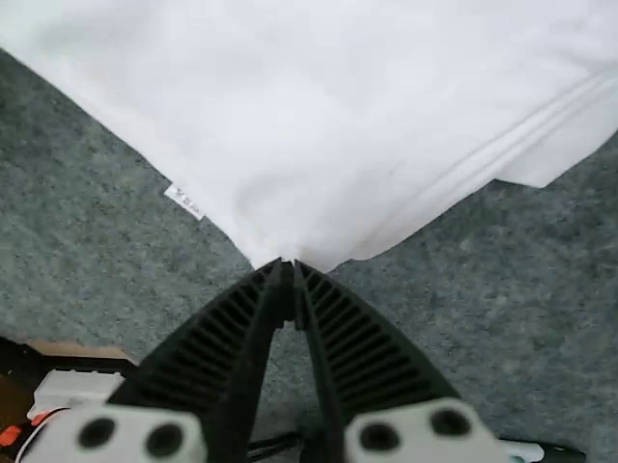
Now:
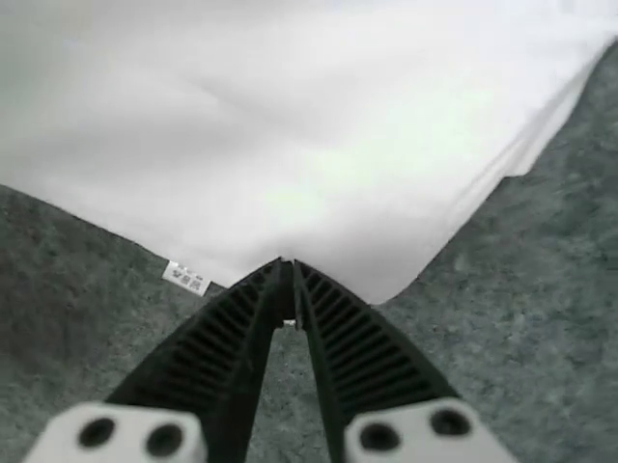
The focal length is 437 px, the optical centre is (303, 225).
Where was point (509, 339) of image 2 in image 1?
[487, 313]
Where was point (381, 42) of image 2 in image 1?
[458, 30]
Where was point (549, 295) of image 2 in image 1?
[534, 286]
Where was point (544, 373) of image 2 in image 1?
[507, 346]
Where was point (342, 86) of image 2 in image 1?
[409, 62]
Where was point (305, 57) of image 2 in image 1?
[382, 26]
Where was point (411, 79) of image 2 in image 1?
[475, 71]
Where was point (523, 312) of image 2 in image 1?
[507, 294]
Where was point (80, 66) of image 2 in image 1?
out of view
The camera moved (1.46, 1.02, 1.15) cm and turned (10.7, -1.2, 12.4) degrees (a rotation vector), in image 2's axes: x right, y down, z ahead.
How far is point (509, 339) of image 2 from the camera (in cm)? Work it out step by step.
In image 1: (487, 313)
Lens distortion: small
Corrected for the turn = (487, 313) rotated by (-10.7, 1.2, -12.4) degrees = (532, 357)
Parallax in x = 532 - 509 = 23 px
Pixels from centre = 532 - 303 = 229 px
Depth = (focal length * move right - pixels from centre * move ahead) / parallax = (437 * 1.46 - 229 * 1.15) / 23 = (638.02 - 263.35) / 23 = 374.67 / 23 = 16.3 cm
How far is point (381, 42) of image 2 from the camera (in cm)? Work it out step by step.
In image 1: (458, 30)
Lens distortion: small
Corrected for the turn = (458, 30) rotated by (-10.7, 1.2, -12.4) degrees = (423, 93)
Parallax in y = 93 - 42 = 51 px
Pixels from centre = 93 - 225 = -132 px
Depth = (focal length * move down - pixels from centre * move ahead) / parallax = (437 * 1.02 - (-132) * 1.15) / 51 = (445.74 - (-151.8)) / 51 = 597.54 / 51 = 11.7 cm
